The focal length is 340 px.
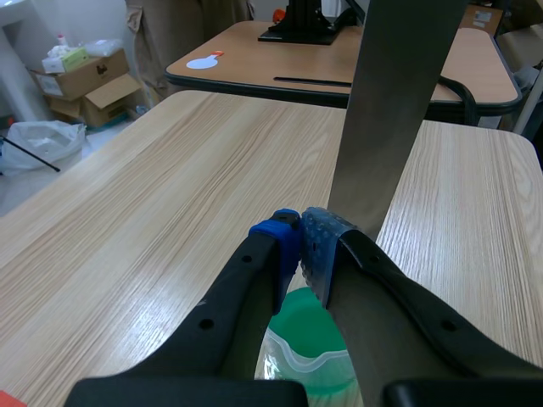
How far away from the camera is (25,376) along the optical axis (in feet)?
0.849

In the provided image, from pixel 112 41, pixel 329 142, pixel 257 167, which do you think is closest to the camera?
pixel 257 167

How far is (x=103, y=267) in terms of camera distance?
33.5 centimetres

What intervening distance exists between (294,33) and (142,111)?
163.1 cm

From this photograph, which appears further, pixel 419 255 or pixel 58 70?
pixel 58 70

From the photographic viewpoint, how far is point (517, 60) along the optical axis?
152.9 cm

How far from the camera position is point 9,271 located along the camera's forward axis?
0.336 meters

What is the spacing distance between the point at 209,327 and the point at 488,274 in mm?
320

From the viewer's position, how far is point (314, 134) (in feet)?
1.649

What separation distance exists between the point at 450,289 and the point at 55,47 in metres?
2.386

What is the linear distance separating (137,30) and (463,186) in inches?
39.32

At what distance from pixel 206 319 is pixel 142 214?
0.351 metres

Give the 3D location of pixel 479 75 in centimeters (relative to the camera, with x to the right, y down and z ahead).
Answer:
(38.7, -25.5, 62.2)

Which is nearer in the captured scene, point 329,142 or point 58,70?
point 329,142

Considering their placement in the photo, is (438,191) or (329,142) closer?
(438,191)

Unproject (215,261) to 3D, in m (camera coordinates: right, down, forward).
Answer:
(-0.058, 0.051, 0.333)

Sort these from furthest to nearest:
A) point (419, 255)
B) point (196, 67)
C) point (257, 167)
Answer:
point (196, 67), point (257, 167), point (419, 255)

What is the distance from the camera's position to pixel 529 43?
1496 millimetres

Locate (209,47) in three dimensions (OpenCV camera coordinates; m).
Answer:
(-0.161, -0.406, 0.828)

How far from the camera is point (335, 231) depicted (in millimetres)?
106

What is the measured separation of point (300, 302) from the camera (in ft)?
0.890

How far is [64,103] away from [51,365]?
2209 millimetres

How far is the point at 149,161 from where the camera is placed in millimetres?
474
